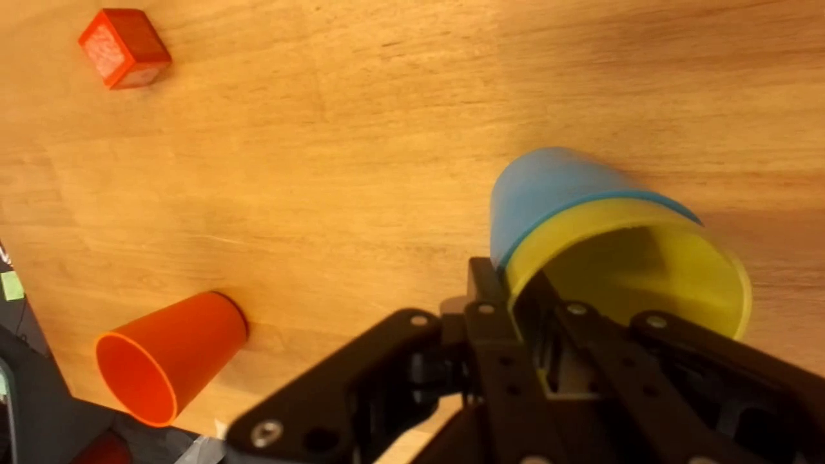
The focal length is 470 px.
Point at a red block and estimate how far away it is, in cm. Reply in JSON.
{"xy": [121, 44], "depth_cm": 29.1}
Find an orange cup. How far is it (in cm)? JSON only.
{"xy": [164, 353], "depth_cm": 31.5}
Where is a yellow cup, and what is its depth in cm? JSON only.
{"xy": [628, 258], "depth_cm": 18.1}
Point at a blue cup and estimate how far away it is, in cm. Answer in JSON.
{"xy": [551, 181], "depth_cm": 17.3}
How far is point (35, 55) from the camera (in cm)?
37.0
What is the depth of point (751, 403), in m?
0.099
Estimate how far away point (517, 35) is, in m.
0.225
